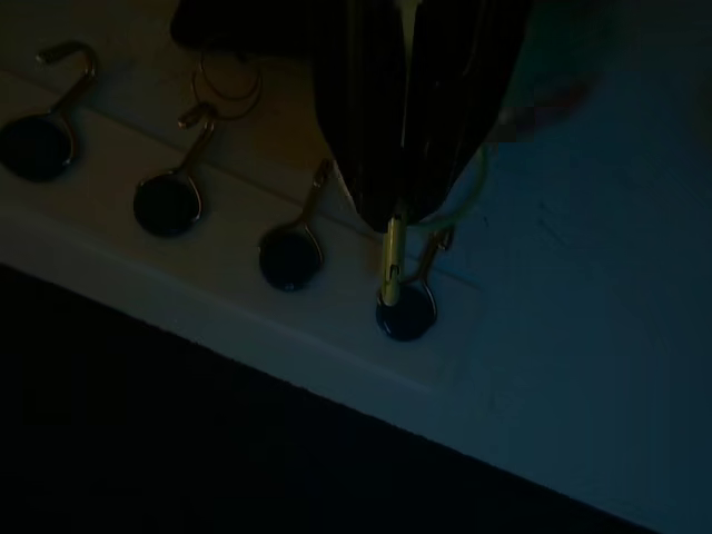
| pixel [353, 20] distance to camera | 60 mm. |
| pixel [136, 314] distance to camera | 151 mm. |
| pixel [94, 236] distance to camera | 148 mm. |
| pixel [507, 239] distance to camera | 165 mm. |
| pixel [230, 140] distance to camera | 153 mm. |
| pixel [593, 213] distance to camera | 169 mm. |
